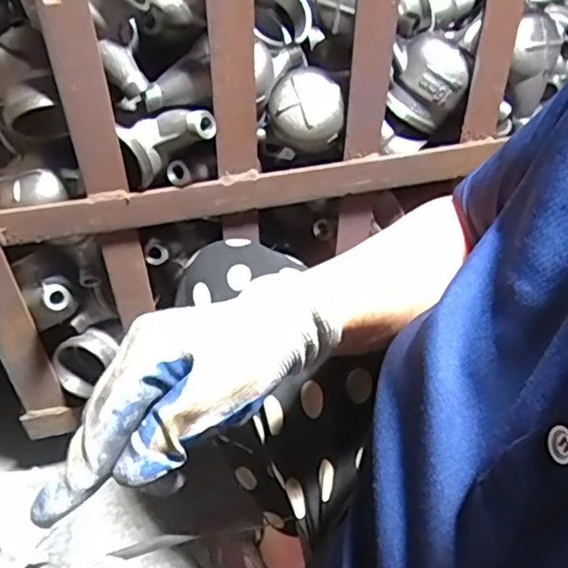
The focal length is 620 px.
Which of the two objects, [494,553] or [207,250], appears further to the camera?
[207,250]

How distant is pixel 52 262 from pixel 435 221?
17.93 inches

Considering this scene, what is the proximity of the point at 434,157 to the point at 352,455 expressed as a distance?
0.34m

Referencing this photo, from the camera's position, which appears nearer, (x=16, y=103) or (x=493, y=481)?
(x=493, y=481)

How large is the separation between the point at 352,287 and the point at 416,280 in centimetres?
4.3

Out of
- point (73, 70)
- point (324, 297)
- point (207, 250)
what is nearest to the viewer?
point (324, 297)

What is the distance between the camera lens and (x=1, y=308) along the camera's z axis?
673mm

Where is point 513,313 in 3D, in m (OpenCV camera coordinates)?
(0.094, 0.012, 0.254)

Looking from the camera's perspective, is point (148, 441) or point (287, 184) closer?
point (148, 441)

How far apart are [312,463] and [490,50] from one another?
42.2cm

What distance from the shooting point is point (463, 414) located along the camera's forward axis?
254 mm

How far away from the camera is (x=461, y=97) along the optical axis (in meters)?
0.63

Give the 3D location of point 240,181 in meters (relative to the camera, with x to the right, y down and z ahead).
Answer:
(-0.045, -0.104, 0.631)

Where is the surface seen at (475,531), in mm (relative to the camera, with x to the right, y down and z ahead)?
(66, 85, 213)

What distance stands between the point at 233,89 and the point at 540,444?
17.51 inches

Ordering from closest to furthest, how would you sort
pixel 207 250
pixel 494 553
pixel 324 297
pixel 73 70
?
1. pixel 494 553
2. pixel 324 297
3. pixel 73 70
4. pixel 207 250

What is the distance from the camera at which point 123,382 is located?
0.29 meters

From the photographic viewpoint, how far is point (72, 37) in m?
0.51

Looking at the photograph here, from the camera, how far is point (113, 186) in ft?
1.99

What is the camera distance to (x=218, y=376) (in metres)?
0.29

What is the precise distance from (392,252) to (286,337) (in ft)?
0.40

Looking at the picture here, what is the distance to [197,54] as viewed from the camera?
573mm

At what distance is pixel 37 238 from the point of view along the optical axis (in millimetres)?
621
